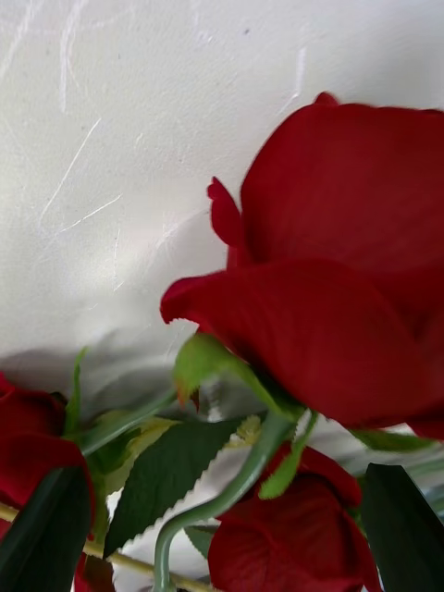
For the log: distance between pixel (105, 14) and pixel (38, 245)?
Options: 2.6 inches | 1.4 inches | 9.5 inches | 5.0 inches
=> 2.6 inches
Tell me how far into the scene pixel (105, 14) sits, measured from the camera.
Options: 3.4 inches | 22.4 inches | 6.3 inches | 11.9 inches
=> 3.4 inches
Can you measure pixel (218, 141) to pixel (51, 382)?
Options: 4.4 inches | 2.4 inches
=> 4.4 inches
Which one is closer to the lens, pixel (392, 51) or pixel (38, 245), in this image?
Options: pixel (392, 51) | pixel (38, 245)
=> pixel (392, 51)
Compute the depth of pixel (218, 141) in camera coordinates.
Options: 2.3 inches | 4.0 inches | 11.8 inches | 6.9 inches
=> 4.0 inches
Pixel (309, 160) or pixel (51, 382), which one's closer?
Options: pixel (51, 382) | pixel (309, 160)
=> pixel (309, 160)
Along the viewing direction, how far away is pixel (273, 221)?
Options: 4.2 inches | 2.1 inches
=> 4.2 inches
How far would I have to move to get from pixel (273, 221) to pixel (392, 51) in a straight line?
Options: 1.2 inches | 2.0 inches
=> 2.0 inches
